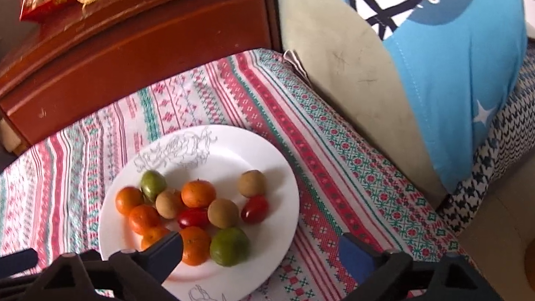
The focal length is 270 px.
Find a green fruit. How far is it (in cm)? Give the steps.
Location: (230, 243)
Opposite edges: (210, 247), (249, 247)
Span in pixels = 249 - 210 = 39 px
Actual span ≈ 3.2 cm
Distance = focal length · actual span / span in pixels = 270 · 3.2 / 39 = 22.2 cm
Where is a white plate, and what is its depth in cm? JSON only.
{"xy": [216, 154], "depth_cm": 30.6}
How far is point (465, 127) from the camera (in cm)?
17.4
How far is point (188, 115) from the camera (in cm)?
35.8
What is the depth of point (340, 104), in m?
0.341
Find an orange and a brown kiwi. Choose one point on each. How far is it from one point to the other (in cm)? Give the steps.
Orange: at (195, 238), depth ≈ 22.1 cm
Brown kiwi: at (222, 212), depth ≈ 23.4 cm
Gap in the image plane ≈ 3.0 cm
Depth gap = 23.4 - 22.1 = 1.3 cm
Straight-line distance = √(gap in the image plane² + depth gap²) = √(3.0² + 1.3²) = 3.3 cm
